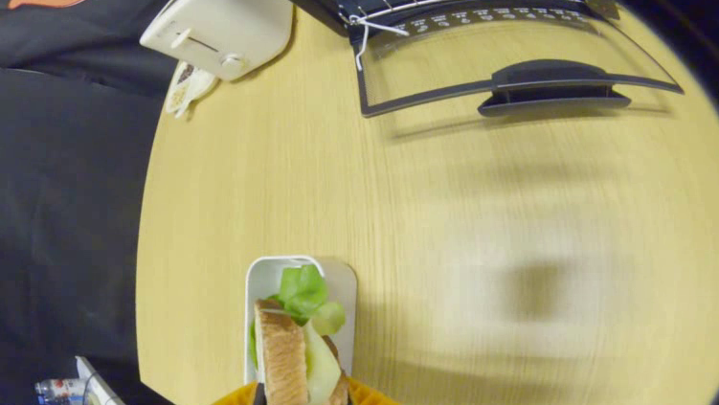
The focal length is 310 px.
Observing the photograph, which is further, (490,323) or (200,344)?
(200,344)

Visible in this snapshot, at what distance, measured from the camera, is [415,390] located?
0.16 meters

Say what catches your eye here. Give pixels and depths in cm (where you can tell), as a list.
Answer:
- cream-white appliance [219, 22]
- small white tray [345, 281]: 19.7 cm
- wooden table [492, 228]: 18.4 cm
- sandwich [299, 392]: 9.2 cm

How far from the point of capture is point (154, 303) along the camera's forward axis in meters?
0.33

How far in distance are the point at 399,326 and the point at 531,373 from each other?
0.10m

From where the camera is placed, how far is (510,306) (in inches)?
6.30

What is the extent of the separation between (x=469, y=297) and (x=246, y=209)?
22.2 centimetres

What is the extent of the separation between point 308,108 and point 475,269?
0.741 ft

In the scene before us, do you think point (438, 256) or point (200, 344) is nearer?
point (438, 256)

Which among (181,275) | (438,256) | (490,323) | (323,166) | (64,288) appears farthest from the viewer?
(64,288)

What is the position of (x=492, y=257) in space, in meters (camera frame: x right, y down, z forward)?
(0.084, 0.034, 0.178)

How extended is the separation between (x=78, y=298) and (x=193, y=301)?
2.096 feet

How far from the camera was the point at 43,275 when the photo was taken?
1.461ft

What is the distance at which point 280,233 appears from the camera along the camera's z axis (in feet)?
0.85

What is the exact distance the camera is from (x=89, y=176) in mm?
563

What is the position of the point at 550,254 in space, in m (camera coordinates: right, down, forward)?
(0.120, 0.028, 0.162)

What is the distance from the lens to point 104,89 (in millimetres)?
550

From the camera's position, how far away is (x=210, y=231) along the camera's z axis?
1.008 feet
